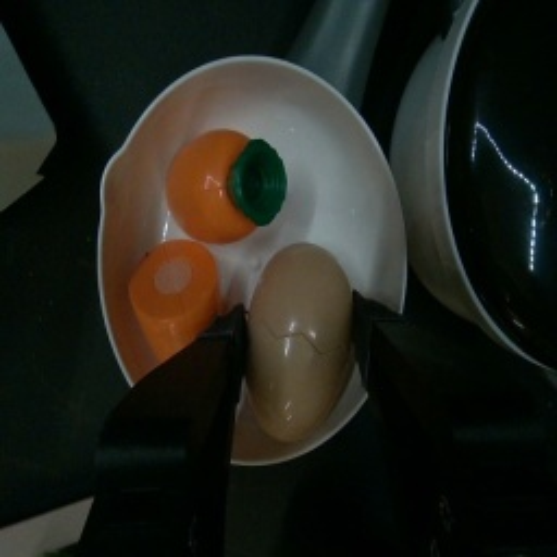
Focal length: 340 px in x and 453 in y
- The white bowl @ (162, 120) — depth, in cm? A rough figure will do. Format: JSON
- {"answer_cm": 12}
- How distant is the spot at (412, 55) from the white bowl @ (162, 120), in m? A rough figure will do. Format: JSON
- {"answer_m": 0.11}
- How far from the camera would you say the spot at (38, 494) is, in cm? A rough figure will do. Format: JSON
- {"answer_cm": 15}
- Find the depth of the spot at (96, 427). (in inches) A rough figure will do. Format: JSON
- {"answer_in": 6}
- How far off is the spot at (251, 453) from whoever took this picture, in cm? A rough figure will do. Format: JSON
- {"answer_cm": 13}
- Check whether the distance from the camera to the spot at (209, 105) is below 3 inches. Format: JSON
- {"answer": false}
